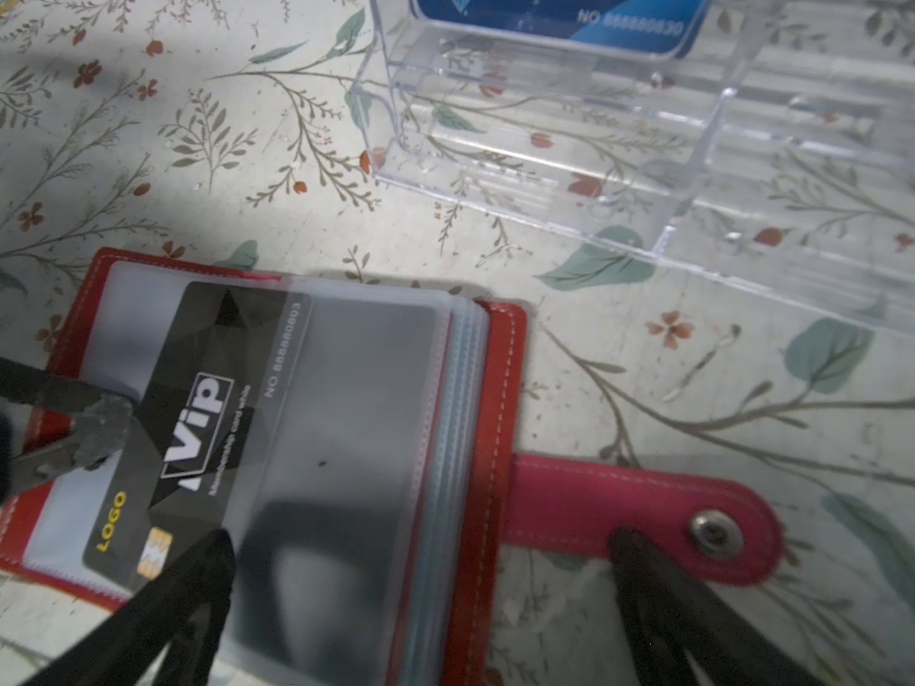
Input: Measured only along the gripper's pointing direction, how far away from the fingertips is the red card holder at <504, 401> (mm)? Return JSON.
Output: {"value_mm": 27}
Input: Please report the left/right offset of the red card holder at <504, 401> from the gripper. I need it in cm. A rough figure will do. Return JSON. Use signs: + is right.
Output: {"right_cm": 2}
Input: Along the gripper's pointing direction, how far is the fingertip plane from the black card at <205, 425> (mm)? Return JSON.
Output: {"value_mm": 25}
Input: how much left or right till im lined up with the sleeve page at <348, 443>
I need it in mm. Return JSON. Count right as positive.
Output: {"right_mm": -22}
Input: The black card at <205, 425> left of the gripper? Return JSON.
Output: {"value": true}
